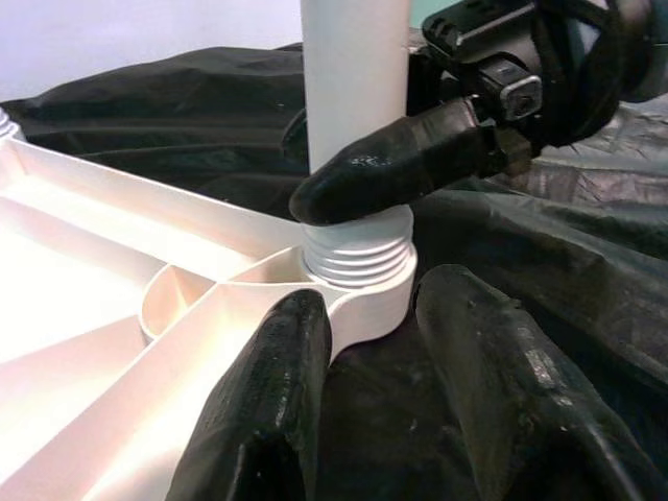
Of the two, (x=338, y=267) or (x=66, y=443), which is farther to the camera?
(x=338, y=267)

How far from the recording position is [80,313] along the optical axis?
0.635ft

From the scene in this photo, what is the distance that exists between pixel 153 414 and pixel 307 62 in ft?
0.425

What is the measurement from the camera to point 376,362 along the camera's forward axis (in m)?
0.178

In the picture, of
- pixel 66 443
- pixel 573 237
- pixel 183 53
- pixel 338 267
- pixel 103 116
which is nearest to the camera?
pixel 66 443

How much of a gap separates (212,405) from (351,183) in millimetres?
90

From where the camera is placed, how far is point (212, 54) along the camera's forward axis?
19.12 inches

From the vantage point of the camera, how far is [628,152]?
318 mm

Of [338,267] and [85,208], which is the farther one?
[85,208]

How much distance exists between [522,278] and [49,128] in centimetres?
37.5

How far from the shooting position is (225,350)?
0.166 m

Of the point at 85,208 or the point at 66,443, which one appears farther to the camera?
the point at 85,208

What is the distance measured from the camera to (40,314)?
0.636 ft

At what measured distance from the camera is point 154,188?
220 millimetres

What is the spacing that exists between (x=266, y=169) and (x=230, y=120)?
0.297ft

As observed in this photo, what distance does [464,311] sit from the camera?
0.077m

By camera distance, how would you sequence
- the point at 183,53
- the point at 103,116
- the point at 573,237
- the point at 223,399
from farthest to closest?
the point at 183,53
the point at 103,116
the point at 573,237
the point at 223,399

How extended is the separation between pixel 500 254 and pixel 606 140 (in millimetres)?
198

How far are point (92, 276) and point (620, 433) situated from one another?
0.225 m

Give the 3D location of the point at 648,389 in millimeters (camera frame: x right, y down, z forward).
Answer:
(118, 53, 160)

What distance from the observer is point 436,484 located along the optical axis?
0.139 meters

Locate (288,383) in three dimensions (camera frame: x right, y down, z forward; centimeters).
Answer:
(-0.7, 2.0, 6.4)

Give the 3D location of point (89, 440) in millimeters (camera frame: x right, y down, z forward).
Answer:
(-74, 57, 125)
